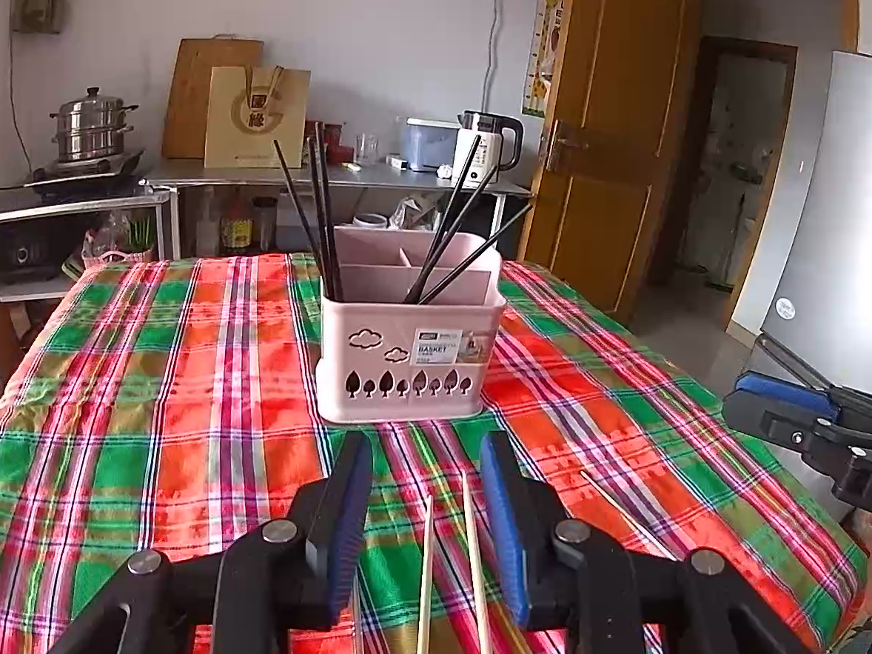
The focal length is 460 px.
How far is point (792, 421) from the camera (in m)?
0.145
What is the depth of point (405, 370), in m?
0.369
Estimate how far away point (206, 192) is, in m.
1.343
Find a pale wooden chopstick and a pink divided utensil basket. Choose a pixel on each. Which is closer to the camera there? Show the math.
Pale wooden chopstick: at (470, 515), depth ≈ 29.6 cm
Pink divided utensil basket: at (391, 358), depth ≈ 36.1 cm
Depths: 29.6 < 36.1
Closer to the camera: pale wooden chopstick
